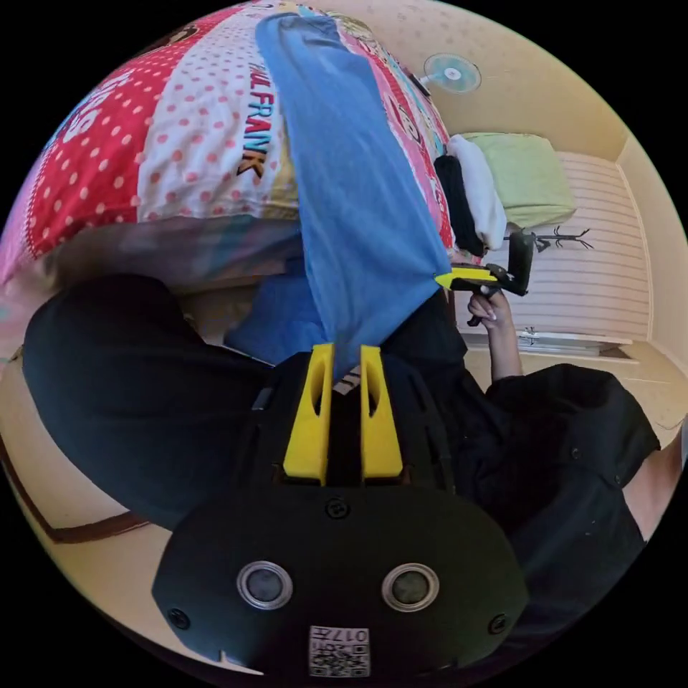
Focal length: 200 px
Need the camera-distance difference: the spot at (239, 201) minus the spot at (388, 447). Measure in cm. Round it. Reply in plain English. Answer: Roughly 5 cm farther from the camera.
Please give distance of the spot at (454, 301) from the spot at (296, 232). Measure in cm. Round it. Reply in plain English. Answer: Looks like 267 cm.
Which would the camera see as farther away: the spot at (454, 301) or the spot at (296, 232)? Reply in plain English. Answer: The spot at (454, 301) is further.
